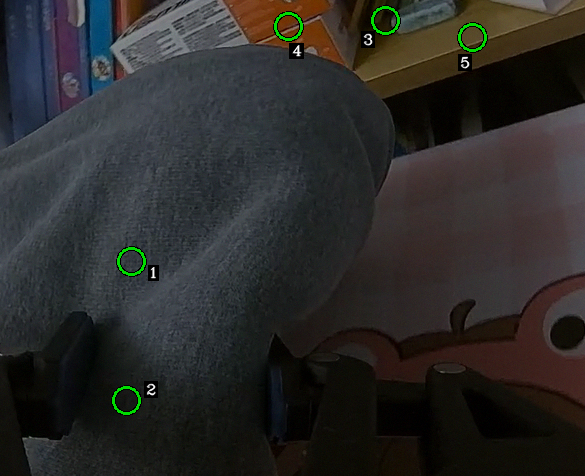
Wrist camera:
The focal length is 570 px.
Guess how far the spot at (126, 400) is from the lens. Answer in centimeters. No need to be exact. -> 11 cm from the camera.
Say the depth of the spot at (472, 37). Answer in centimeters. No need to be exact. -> Around 27 cm.
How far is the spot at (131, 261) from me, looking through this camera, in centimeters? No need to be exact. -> I'd estimate 13 cm.
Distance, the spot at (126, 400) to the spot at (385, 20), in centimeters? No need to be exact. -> Best guess: 29 cm.
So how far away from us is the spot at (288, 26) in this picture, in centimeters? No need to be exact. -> The camera is 30 cm from the spot at (288, 26).
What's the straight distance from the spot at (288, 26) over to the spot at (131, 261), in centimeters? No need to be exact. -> Straight line: 22 cm.
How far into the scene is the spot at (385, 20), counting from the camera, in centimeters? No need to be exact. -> Its depth is about 34 cm.
